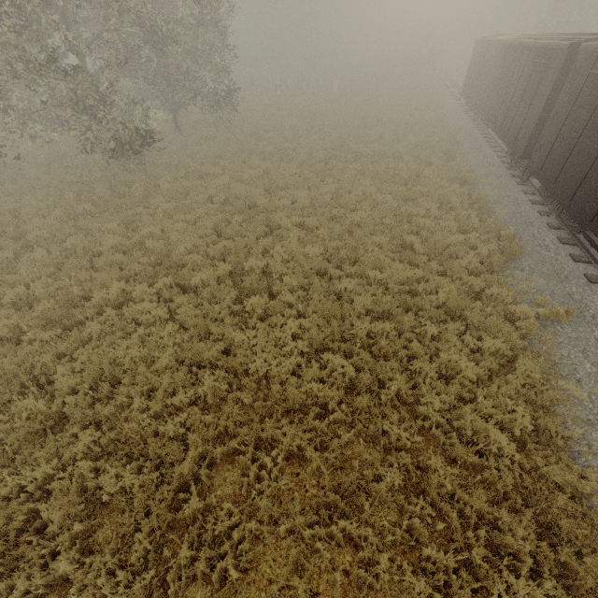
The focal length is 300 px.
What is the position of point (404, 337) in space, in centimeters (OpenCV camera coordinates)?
(259, 95, 736)

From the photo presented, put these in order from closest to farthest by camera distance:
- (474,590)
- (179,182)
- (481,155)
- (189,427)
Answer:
(474,590) < (189,427) < (179,182) < (481,155)

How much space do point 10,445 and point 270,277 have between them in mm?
6788

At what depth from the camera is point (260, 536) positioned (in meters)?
4.55

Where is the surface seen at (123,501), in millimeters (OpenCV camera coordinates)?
(-2834, 3272, 4836)

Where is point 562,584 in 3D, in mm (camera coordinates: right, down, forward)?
(3622, 3931, 4117)

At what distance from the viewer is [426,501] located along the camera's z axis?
15.3ft

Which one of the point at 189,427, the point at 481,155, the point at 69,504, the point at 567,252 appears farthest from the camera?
the point at 481,155

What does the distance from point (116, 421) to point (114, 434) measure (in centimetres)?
38

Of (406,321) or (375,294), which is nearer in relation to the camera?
(406,321)

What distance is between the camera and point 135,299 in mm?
8391

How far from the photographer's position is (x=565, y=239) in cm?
962

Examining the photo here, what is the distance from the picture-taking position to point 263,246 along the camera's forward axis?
404 inches

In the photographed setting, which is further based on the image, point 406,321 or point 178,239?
point 178,239

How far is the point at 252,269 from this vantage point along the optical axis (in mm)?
9344

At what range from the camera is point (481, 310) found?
8023 mm

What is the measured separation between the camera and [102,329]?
7441 millimetres

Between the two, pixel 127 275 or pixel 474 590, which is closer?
pixel 474 590

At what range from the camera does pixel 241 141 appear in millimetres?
20531

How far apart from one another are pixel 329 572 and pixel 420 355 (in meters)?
4.24

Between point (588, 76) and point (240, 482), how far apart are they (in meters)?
14.0
